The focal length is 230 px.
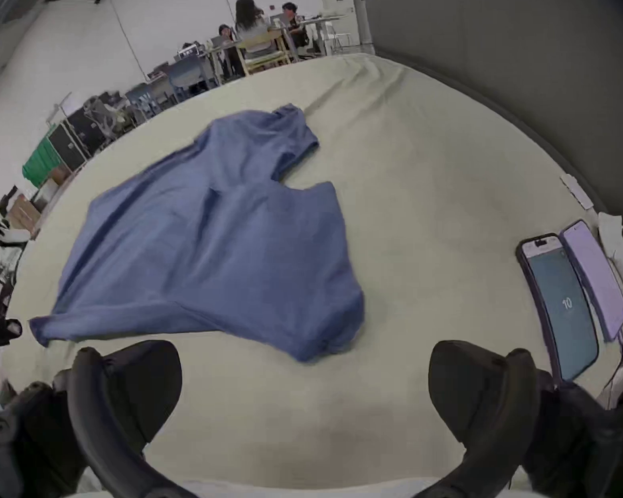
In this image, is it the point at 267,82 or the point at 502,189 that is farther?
the point at 267,82

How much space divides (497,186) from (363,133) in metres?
0.248

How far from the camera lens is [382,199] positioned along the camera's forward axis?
0.918ft

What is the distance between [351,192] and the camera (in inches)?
11.72

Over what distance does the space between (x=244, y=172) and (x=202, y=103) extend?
34.71 inches

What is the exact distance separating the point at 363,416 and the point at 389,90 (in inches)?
26.33

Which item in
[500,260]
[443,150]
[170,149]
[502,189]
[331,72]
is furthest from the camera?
[331,72]

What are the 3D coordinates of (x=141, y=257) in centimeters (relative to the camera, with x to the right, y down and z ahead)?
(-27.0, 1.7, 29.6)

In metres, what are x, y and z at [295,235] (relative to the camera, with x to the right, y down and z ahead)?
(-0.019, -0.015, 0.264)

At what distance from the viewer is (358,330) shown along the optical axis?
0.665 feet

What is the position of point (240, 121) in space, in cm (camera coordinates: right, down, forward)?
(-14.7, -26.3, 40.7)

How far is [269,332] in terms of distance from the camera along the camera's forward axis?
0.690 ft

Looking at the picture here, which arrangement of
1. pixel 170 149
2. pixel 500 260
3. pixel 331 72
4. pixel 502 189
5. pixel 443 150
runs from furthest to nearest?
pixel 331 72 → pixel 170 149 → pixel 443 150 → pixel 502 189 → pixel 500 260

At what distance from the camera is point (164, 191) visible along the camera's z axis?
1.275 ft

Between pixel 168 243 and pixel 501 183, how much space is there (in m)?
0.515

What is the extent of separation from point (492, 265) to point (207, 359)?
330 mm

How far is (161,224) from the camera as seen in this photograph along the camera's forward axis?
32.8 centimetres

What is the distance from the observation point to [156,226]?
0.328m

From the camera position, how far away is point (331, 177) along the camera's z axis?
1.057ft

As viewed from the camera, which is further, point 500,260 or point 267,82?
point 267,82

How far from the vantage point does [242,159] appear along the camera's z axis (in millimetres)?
366

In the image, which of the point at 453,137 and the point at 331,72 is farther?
the point at 331,72

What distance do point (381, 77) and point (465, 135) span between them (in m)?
0.409
